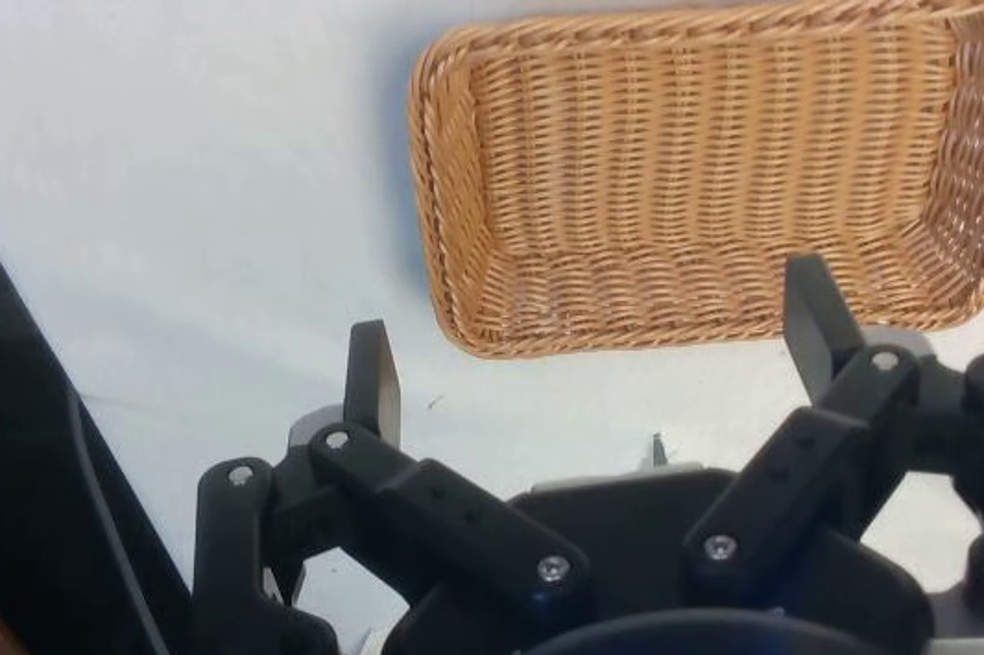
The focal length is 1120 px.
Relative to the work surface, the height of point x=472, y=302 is five centimetres.
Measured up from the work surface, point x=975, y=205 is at four centimetres.
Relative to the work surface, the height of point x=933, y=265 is four centimetres.
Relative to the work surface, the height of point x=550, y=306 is four centimetres.
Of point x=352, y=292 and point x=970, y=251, point x=970, y=251 is higher.
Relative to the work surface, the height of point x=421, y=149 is six centimetres.
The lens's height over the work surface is fifty-two centimetres.
